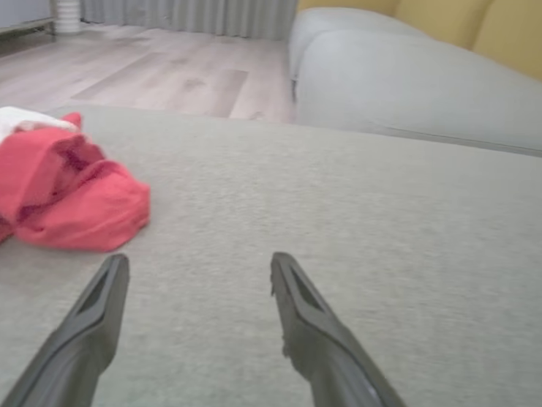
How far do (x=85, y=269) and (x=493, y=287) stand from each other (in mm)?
223

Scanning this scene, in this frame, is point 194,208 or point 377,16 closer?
point 194,208

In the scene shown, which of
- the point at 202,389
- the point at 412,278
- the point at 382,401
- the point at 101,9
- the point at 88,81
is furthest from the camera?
the point at 101,9

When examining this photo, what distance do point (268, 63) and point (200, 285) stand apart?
8.536 ft

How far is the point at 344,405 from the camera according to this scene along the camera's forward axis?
65 millimetres

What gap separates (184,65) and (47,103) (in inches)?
40.75

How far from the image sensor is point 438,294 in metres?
0.20

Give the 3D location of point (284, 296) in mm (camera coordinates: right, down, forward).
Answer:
(4, 24, 94)

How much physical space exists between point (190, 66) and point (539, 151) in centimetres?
199.0

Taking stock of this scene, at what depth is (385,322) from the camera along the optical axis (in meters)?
0.18

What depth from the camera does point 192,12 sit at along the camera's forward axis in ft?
11.04

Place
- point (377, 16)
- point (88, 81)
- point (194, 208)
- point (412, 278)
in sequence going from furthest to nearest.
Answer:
point (377, 16), point (88, 81), point (194, 208), point (412, 278)

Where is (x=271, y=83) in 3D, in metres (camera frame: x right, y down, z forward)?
(-0.008, -0.663, 2.103)

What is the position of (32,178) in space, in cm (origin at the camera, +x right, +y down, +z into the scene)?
(-11.8, -1.3, 16.1)

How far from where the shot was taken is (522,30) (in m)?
1.26

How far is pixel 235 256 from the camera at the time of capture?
0.668 feet

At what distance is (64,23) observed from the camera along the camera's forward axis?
261.3 centimetres

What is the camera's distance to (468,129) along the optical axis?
0.62 meters

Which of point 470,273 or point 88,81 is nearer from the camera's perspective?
point 470,273

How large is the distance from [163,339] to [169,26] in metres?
3.81

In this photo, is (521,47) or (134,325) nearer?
(134,325)

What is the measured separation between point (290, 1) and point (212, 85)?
73.73 inches

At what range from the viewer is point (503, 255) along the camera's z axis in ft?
0.80
